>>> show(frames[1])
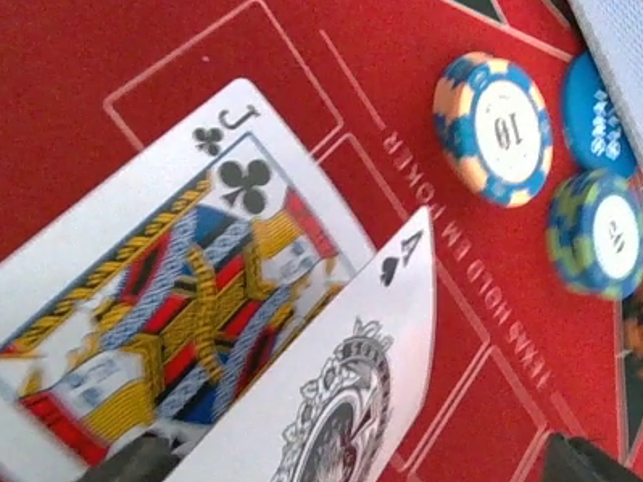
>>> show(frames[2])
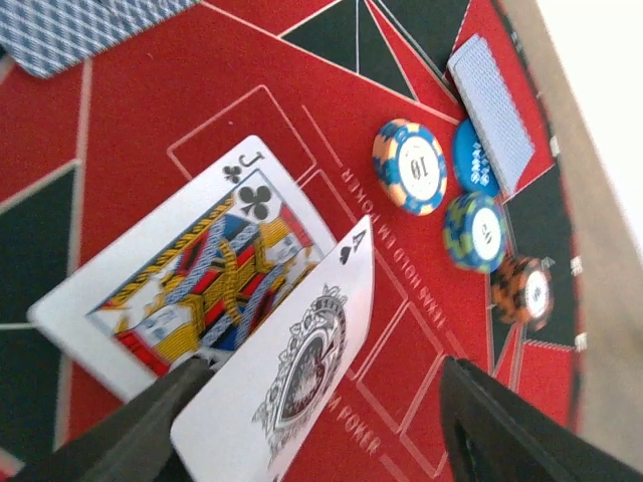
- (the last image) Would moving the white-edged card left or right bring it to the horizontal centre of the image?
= right
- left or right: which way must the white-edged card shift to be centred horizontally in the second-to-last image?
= right
